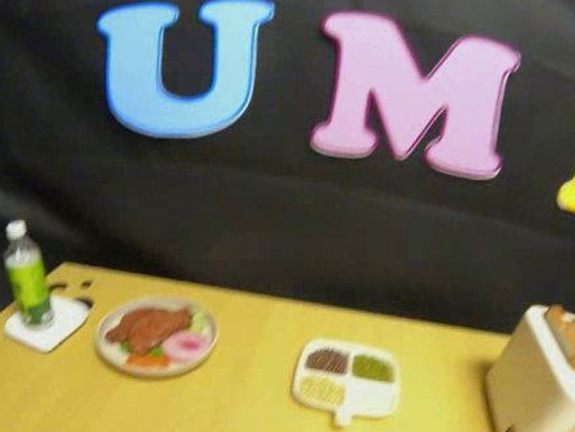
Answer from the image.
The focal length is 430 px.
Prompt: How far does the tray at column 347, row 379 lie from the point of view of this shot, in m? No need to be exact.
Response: 0.59 meters

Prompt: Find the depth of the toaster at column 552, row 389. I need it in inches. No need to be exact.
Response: 16 inches

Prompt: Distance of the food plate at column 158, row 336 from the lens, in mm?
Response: 649 millimeters

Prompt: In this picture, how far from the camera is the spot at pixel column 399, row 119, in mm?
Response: 741 millimeters

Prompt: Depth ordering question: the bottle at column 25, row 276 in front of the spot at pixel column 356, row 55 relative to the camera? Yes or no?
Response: Yes

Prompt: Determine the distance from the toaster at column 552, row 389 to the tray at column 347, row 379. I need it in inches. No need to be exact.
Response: 12 inches

